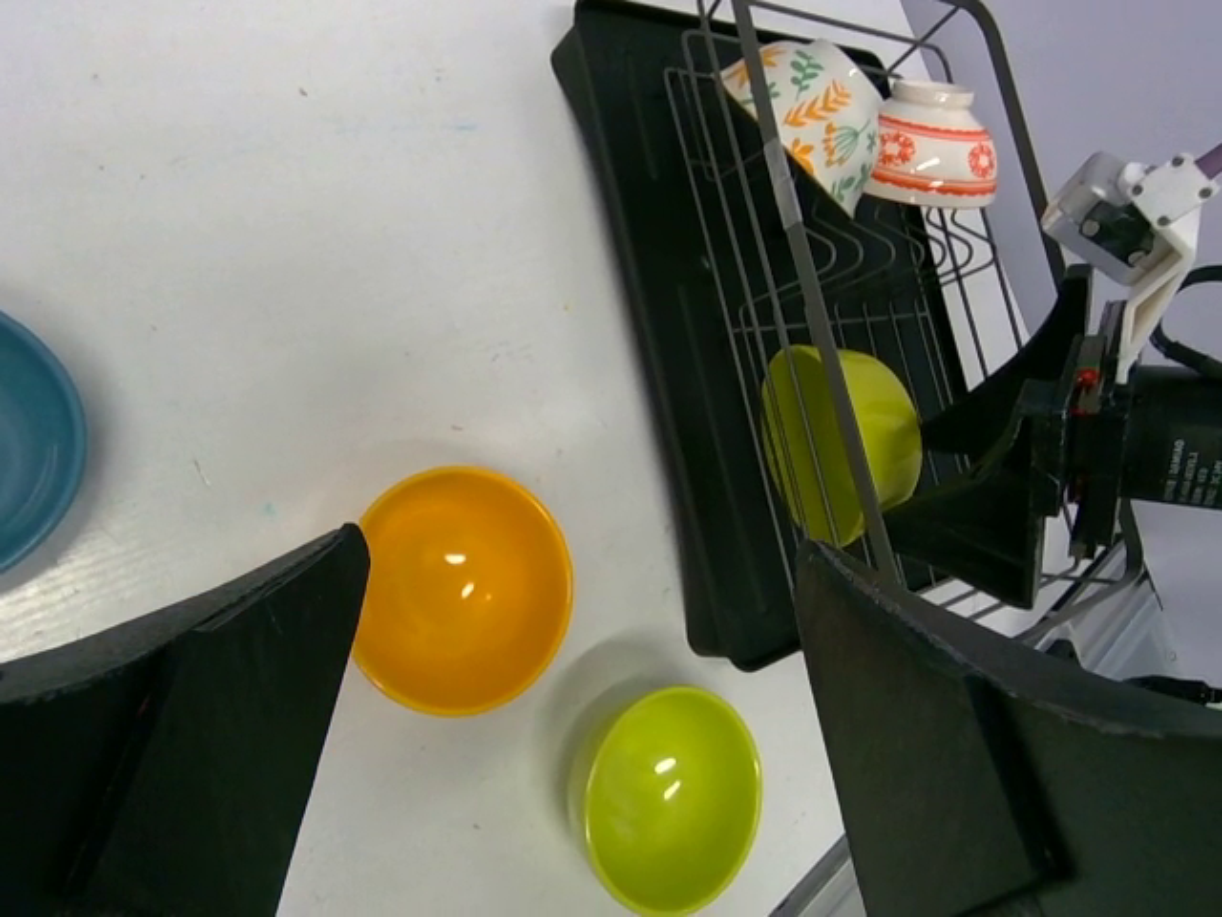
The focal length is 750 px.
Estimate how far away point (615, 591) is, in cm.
44.6
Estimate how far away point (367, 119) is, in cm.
41.0
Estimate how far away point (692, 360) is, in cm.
46.6
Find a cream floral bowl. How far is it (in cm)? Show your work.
Location: (825, 104)
Opposite edges: (811, 42), (853, 209)
Size in the image = √((853 - 811)² + (209 - 42)²) = 172 px
Physical size ≈ 9.2 cm
Distance from the camera = focal length · physical size / size in the image = 750 · 9.2 / 172 = 40.1 cm
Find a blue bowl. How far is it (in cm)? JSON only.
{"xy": [44, 434], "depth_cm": 29.4}
